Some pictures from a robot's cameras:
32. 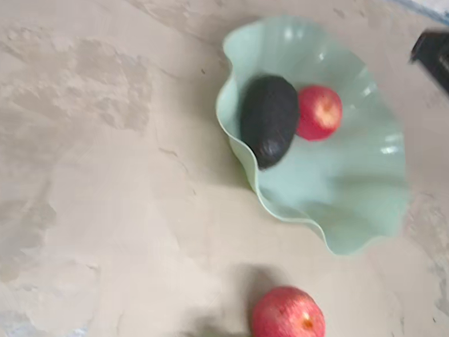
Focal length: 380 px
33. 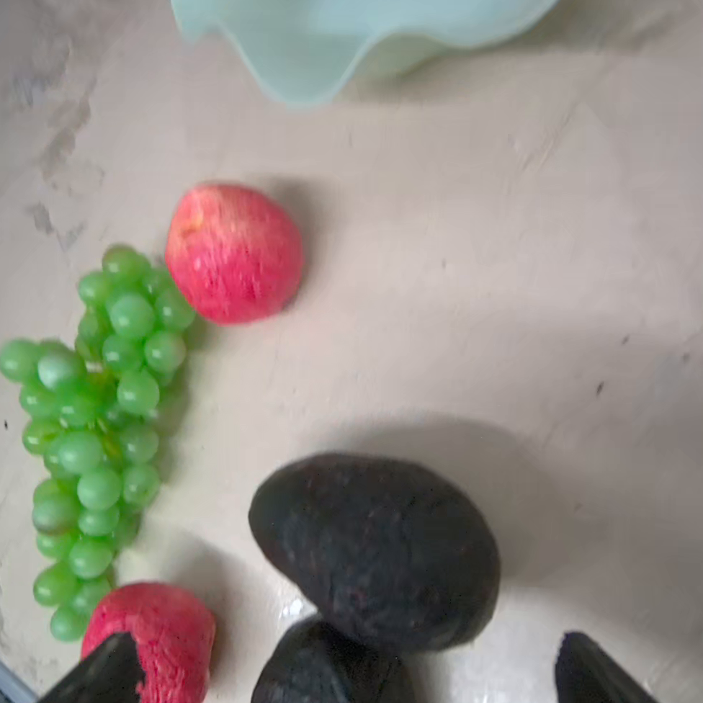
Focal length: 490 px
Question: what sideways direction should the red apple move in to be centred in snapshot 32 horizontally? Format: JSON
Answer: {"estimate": "left"}

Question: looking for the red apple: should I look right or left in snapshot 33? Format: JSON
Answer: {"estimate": "left"}

